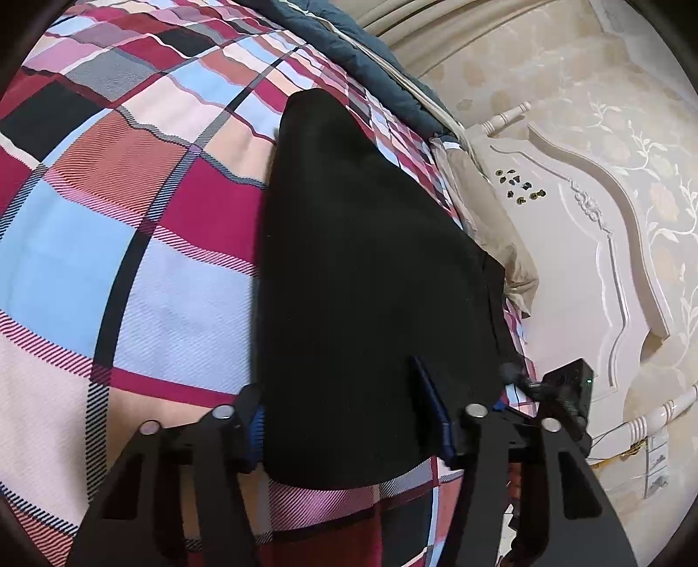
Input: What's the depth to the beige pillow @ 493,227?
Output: 521 millimetres
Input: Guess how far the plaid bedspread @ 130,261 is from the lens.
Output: 74 millimetres
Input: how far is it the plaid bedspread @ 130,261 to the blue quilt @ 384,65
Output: 793 millimetres
